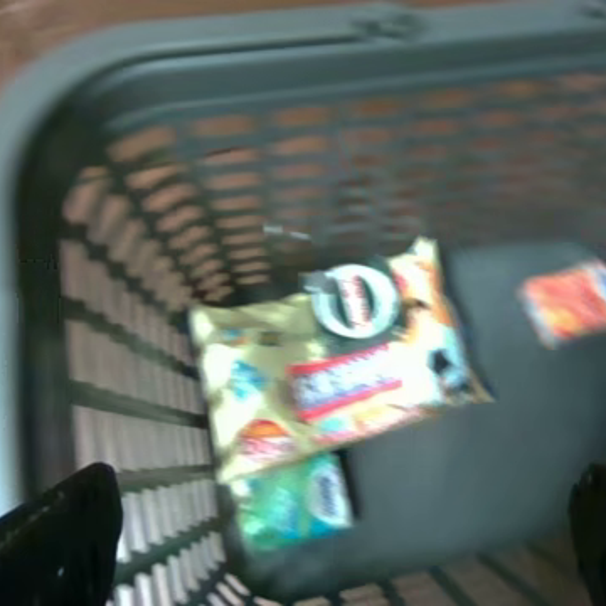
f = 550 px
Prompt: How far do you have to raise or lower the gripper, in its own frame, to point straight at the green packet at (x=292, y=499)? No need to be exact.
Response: down: 21 cm

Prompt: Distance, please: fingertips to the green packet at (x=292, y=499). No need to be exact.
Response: 30 cm

